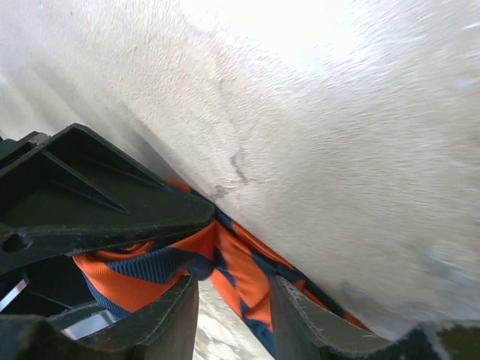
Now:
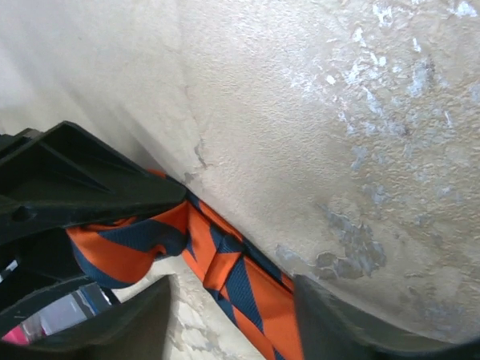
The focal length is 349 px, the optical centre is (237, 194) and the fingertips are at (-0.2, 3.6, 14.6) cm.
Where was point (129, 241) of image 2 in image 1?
[145, 273]
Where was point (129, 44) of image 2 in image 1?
[138, 22]
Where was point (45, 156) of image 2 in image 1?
[49, 167]
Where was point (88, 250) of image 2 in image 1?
[97, 281]
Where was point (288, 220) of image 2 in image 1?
[363, 257]
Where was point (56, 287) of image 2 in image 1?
[65, 315]
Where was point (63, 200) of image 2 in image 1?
[66, 225]
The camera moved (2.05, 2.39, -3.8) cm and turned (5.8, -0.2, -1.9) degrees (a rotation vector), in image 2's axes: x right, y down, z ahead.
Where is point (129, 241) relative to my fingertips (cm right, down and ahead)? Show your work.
In image 1: (145, 273)
Lens distortion: small
Corrected for the turn = (145, 273) rotated by (-5.8, 0.2, 1.9) degrees = (140, 308)
Shift in y = 308 - 241 = 67 px
Pixels from centre = 308 - 194 = 114 px
Depth = (focal length * move down - pixels from centre * move ahead) / shift = (349 * 2.39 - 114 * (-3.8)) / 67 = (834.11 - (-433.2)) / 67 = 1267.31 / 67 = 18.9 cm
Right of the camera = (x - centre x) * depth / focal length = (129 - 237) * 18.9 / 349 = -5.8 cm
Down from the camera = (y - centre y) * depth / focal length = (241 - 194) * 18.9 / 349 = 2.5 cm
Offset = (right, down, depth) - fingertips = (-5.8, 2.5, 18.9) - (-0.2, 3.6, 14.6) = (-5.6, -1.1, 4.3) cm
Is that point where the fingertips would close? no
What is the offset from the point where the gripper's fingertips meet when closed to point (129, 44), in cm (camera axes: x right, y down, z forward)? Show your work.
In image 1: (138, 22)
Lens distortion: small
Corrected for the turn = (138, 22) rotated by (-5.8, 0.2, 1.9) degrees = (148, 61)
Shift in x = 148 - 129 = 19 px
Pixels from centre = 148 - 237 = -89 px
Depth = (focal length * move right - pixels from centre * move ahead) / shift = (349 * 2.05 - (-89) * (-3.8)) / 19 = (715.45 - 338.2) / 19 = 377.25 / 19 = 19.9 cm
Right of the camera = (x - centre x) * depth / focal length = (129 - 237) * 19.9 / 349 = -6.2 cm
Down from the camera = (y - centre y) * depth / focal length = (44 - 194) * 19.9 / 349 = -8.6 cm
Offset = (right, down, depth) - fingertips = (-6.2, -8.6, 19.9) - (-0.2, 3.6, 14.6) = (-6.0, -12.2, 5.3) cm
Is that point where the fingertips would close? no
